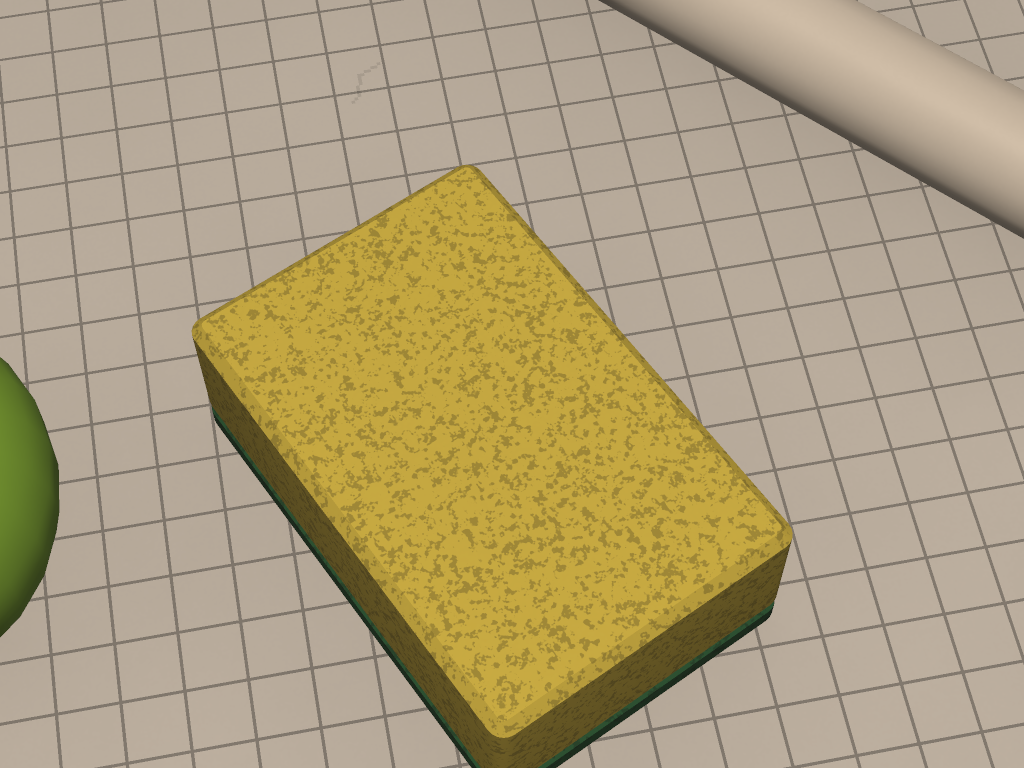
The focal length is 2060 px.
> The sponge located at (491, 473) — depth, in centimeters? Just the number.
34.2
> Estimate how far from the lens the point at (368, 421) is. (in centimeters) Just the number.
34.7
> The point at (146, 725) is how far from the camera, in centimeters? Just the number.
35.6
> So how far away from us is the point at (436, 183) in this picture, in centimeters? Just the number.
37.1
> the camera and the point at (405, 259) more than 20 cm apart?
yes
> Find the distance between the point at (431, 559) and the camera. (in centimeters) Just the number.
33.5
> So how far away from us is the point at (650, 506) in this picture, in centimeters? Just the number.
33.9
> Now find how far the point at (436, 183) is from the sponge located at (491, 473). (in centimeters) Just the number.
5.9
